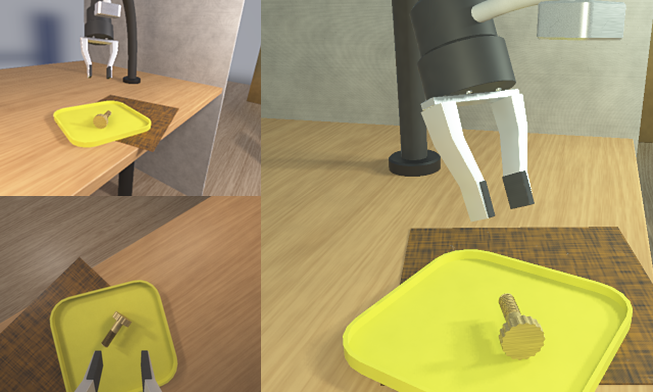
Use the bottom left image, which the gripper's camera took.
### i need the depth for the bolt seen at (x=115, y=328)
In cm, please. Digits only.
23.6

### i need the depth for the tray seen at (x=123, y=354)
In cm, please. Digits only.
26.0

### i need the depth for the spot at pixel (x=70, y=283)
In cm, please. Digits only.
26.3

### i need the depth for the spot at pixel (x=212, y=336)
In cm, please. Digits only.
28.3

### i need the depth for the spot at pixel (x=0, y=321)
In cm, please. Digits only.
92.1

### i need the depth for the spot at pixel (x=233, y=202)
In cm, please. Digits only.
30.5

